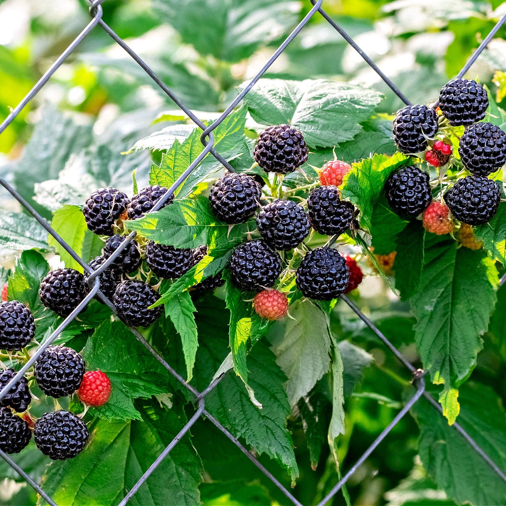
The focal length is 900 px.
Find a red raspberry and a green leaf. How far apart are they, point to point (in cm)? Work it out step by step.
Red raspberry: pixel (353, 274), depth ~ 30.9 cm
Green leaf: pixel (452, 310), depth ~ 29.4 cm
Difference in the image plane ~ 3.3 cm
Depth difference = 30.9 - 29.4 = 1.5 cm
Distance = sqrt(difference in the image plane**2 + depth difference**2) = sqrt(3.3**2 + 1.5**2) = 3.6 cm
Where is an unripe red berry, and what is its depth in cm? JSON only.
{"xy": [270, 304], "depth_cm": 25.8}
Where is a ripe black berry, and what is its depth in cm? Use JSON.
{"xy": [280, 149], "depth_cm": 25.9}
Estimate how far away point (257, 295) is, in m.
0.261
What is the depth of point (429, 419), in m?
0.344
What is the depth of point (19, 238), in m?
0.318
